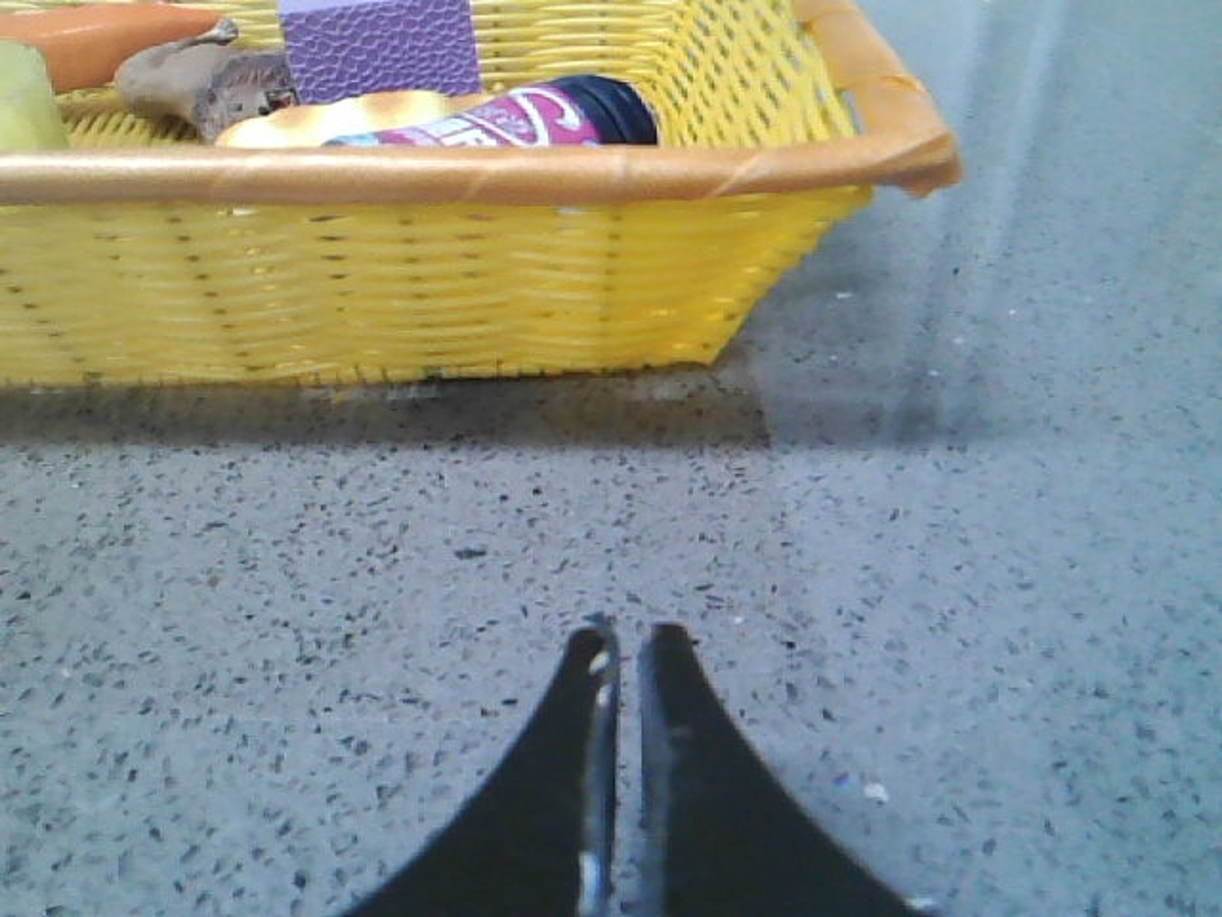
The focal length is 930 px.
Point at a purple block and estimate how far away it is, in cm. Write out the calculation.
Pixel: (350, 48)
Edges: (287, 51), (476, 51)
Apparent size = 476 − 287 = 189 px
Physical size ≈ 5.8 cm
Distance = focal length × physical size / apparent size = 930 × 5.8 / 189 = 28.5 cm
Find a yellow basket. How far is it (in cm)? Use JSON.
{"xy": [167, 258], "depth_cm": 18.2}
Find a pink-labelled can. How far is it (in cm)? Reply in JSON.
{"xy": [569, 109], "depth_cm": 23.4}
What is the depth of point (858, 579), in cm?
18.4
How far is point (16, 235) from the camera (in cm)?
17.7
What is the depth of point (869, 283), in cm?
27.9
